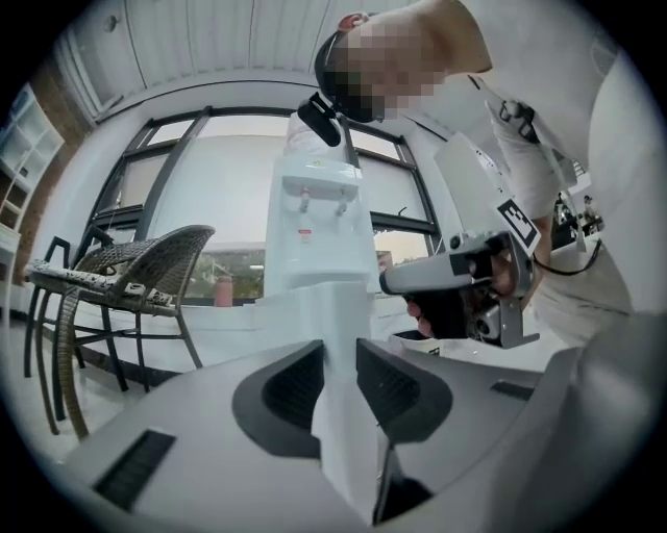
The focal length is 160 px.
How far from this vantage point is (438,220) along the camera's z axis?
1.458 metres

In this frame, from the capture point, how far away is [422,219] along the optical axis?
4.970ft

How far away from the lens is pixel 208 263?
916 millimetres

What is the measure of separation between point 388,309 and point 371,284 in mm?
444

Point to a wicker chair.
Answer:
(137, 276)

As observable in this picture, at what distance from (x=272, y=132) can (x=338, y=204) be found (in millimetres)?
1604

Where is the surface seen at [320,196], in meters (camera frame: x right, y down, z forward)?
(-0.051, -0.209, 0.461)

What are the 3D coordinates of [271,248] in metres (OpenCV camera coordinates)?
(-0.154, -0.036, 0.350)

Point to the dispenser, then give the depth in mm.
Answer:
(319, 225), 437 mm

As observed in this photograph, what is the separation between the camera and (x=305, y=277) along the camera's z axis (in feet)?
1.118

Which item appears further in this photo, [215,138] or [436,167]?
[436,167]

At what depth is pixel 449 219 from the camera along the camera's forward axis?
131.9 centimetres

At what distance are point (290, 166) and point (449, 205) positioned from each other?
1564 millimetres

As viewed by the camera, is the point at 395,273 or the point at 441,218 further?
the point at 441,218

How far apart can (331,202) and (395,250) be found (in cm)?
105.2

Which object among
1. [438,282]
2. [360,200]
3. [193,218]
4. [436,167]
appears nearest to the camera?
[438,282]

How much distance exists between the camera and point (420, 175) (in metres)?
1.620

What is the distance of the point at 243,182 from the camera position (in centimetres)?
106.1

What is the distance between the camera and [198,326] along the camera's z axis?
1.525 ft
